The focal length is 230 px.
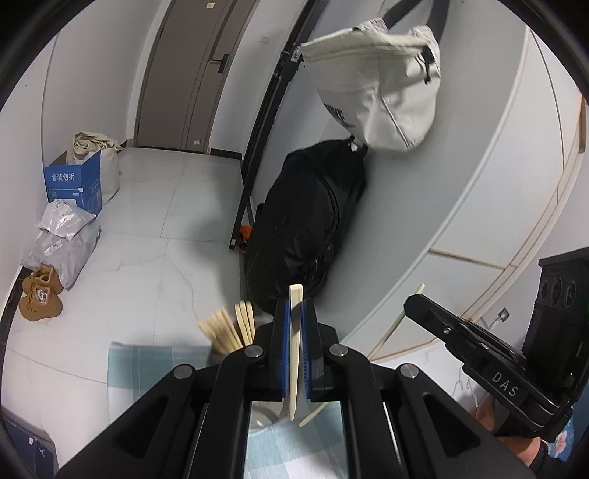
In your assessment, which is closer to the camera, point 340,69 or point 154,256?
point 340,69

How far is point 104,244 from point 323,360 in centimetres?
125.1

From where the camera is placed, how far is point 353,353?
74mm

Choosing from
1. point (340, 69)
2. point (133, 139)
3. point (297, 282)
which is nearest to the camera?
point (340, 69)

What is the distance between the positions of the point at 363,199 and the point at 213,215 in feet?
3.665

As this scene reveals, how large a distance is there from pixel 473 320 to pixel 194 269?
6.364 ft

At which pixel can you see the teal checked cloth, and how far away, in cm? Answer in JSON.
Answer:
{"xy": [155, 363], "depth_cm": 28.9}

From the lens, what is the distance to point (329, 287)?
0.572 m

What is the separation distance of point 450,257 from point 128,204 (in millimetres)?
1590

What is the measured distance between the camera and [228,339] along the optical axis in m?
0.231

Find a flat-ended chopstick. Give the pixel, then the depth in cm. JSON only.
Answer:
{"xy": [295, 350], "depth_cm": 11.9}

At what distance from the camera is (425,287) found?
0.442m

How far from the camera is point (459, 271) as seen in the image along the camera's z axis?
1.517 ft

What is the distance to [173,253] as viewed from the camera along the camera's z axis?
1.015 m

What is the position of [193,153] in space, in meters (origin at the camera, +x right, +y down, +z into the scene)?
(-1.039, -1.008, 2.027)

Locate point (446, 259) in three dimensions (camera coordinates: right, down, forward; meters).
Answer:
(0.311, 0.016, 0.389)

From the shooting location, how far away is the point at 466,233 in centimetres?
34.6

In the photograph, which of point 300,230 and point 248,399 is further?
point 300,230

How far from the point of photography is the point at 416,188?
13.47 inches
